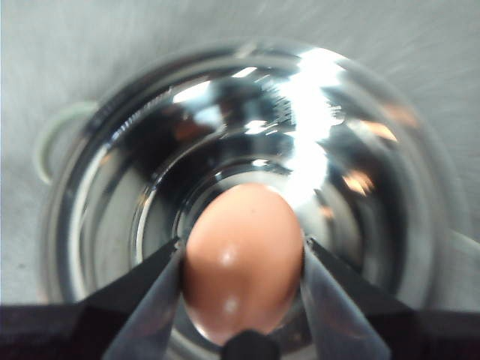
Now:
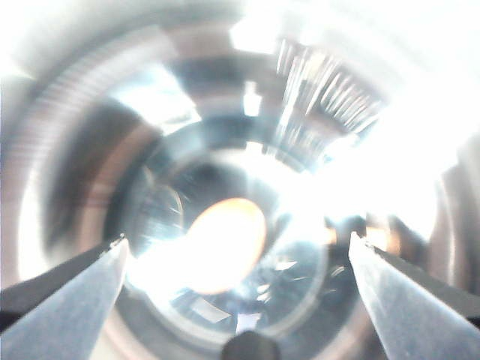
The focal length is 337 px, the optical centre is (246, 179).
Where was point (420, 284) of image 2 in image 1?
on the gripper
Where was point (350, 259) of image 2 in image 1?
on the gripper
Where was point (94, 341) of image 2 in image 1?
on the gripper
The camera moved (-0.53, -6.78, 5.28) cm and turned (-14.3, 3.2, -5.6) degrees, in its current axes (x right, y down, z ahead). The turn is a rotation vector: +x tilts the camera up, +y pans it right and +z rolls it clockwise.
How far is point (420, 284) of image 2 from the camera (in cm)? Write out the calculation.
Same point in image 1: it moves with the camera, so can't triangulate
Depth: about 9.5 cm
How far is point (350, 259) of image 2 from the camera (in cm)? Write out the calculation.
Same point in image 1: it moves with the camera, so can't triangulate
Depth: about 12.5 cm
